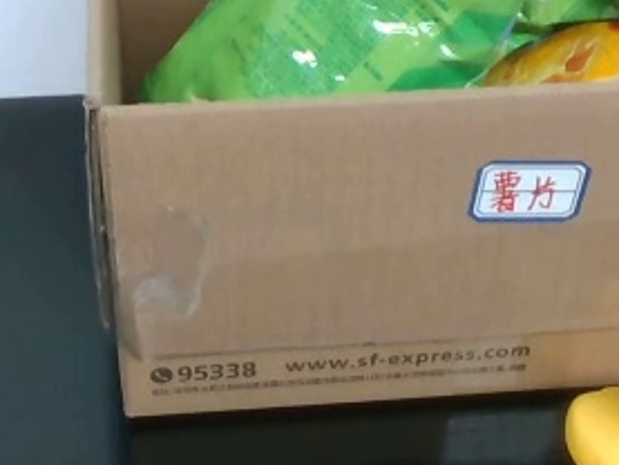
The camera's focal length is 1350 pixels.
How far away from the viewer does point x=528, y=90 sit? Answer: 42.8 centimeters
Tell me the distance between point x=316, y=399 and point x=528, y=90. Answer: 15.4 centimeters
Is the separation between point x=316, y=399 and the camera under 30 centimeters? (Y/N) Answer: N
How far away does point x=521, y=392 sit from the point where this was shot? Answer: 53.0 centimeters
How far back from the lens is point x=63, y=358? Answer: 53.8 centimeters
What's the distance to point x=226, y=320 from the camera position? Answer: 47.6 centimeters
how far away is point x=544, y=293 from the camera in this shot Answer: 48.9 centimeters
